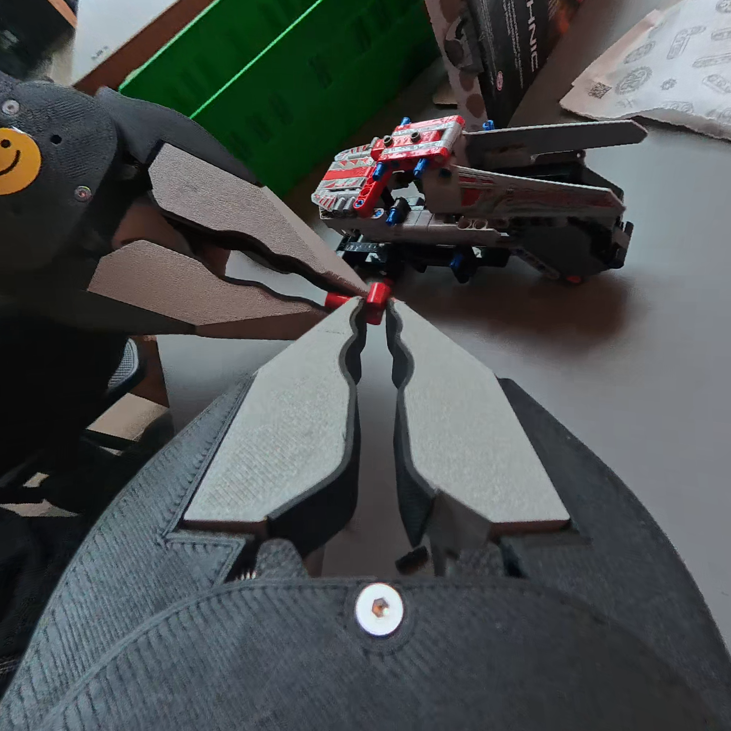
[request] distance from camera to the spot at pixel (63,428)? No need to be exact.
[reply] 37 cm
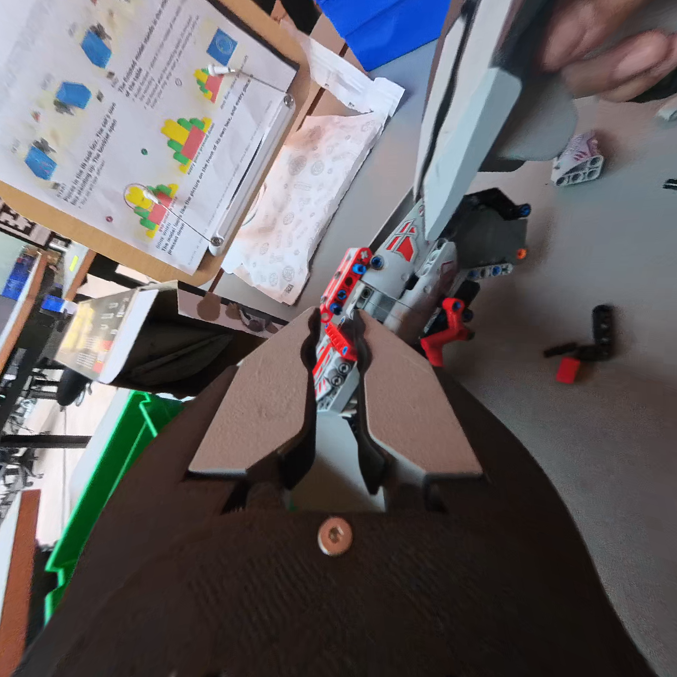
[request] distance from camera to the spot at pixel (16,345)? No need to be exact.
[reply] 139 cm
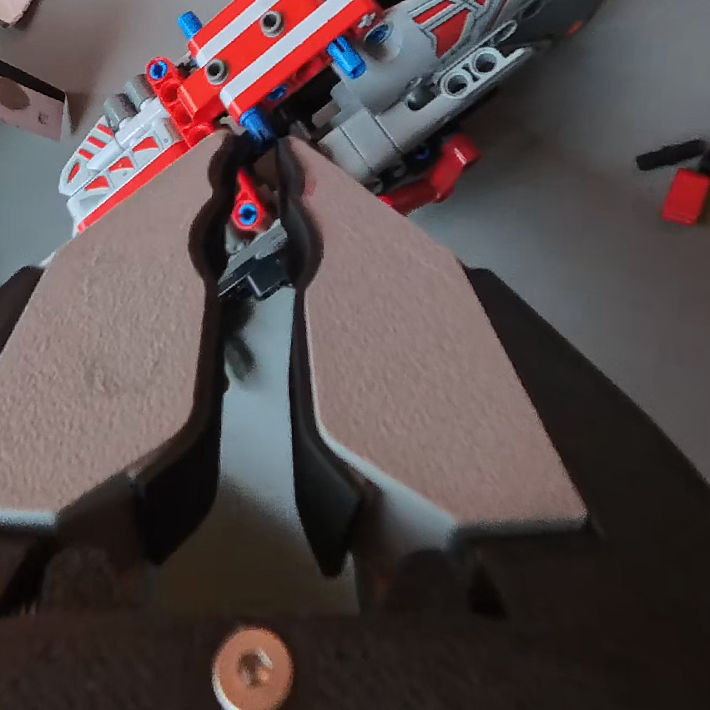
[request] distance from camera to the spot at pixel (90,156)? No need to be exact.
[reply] 16 cm
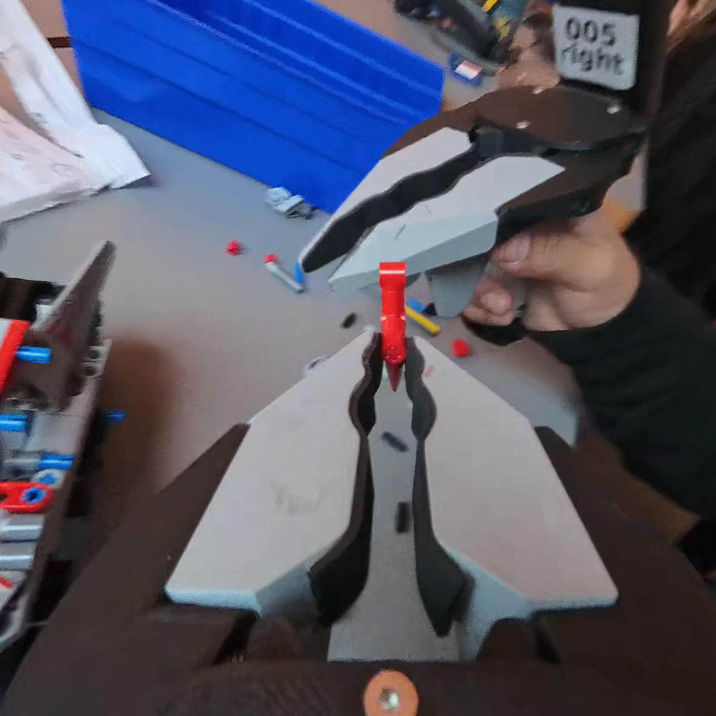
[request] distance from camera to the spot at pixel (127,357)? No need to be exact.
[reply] 27 cm
